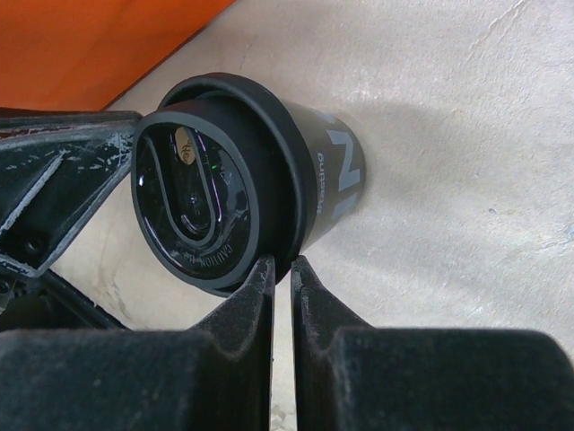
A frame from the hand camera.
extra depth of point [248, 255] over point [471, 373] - 11 centimeters
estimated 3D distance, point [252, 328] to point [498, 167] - 16 centimeters
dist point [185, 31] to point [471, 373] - 27 centimeters
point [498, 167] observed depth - 18 centimeters
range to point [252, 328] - 8 centimeters
